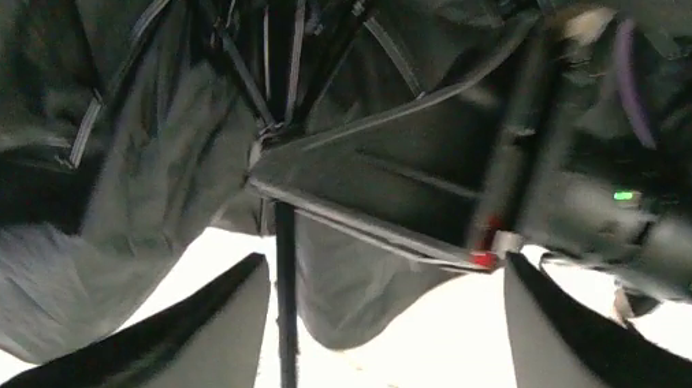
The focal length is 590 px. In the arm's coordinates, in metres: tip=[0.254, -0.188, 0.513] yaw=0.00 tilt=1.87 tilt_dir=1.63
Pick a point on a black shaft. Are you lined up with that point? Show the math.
Black shaft: at (286, 213)
Where the gripper would land if lowered straight down: below the picture
Gap right in the picture ≈ -0.034 m
Gap up in the picture ≈ 0.068 m
Picture right, in the arm's axes = (cos(yaw), sin(yaw)) = (cos(0.00), sin(0.00)) = (1.000, 0.000)
Picture up, in the arm's axes = (-sin(yaw), cos(yaw)) = (0.000, 1.000)
Move = gap right × picture right + gap up × picture up = -0.034 × (1.000, 0.000) + 0.068 × (0.000, 1.000) = (-0.034, 0.068) m
Goal = tip + move = (0.254, -0.188) + (-0.034, 0.068) = (0.220, -0.120) m
Length of the move = √((-0.034)² + 0.068²) = 0.076 m
Lined up (within 0.02 m)? 0.076 ≥ 0.02, so no
